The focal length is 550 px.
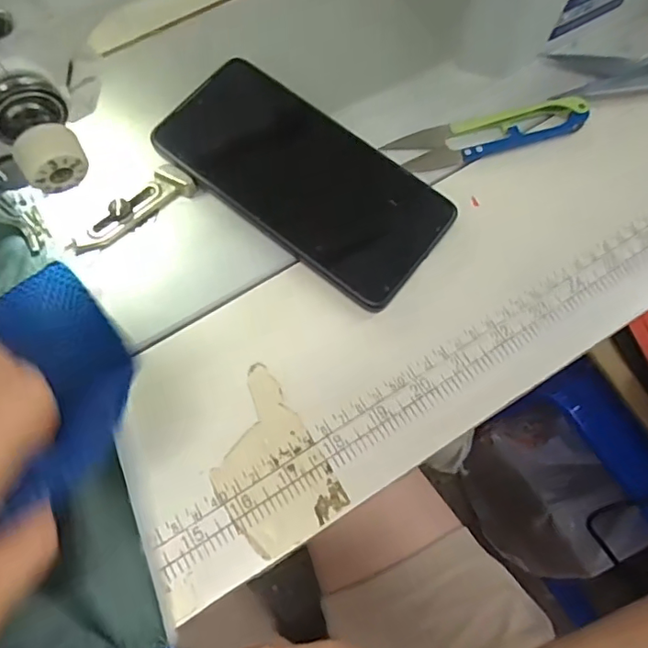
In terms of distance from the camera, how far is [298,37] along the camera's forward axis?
0.345 m

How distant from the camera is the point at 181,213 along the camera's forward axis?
12.10 inches

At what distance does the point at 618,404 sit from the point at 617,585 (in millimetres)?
436

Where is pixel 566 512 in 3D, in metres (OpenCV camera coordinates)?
(0.303, 0.236, 0.694)

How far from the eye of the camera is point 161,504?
0.258 metres

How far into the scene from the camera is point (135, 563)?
0.798 feet

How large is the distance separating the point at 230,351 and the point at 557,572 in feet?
2.268

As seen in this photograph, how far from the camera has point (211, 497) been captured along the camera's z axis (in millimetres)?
260

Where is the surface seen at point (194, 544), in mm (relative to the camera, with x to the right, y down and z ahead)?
(-60, 101, 253)

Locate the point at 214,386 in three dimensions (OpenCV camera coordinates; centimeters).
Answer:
(-5.5, 3.2, 27.6)

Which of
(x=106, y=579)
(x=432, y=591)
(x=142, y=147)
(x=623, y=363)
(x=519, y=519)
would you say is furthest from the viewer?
(x=519, y=519)

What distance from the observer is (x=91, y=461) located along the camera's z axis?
25.1 centimetres

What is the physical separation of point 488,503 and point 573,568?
5.11 inches

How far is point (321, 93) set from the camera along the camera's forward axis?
0.335 meters

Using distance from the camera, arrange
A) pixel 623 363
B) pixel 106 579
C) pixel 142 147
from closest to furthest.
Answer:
pixel 106 579 → pixel 142 147 → pixel 623 363

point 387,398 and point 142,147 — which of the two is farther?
point 142,147

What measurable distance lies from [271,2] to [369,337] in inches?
9.00

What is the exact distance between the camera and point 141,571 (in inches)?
9.56

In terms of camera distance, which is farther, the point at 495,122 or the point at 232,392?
the point at 495,122

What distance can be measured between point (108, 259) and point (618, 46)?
33.2 centimetres

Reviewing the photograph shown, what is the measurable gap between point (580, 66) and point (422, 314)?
189 millimetres

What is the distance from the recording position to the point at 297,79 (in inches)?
13.33

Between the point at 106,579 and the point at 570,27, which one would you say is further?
the point at 570,27
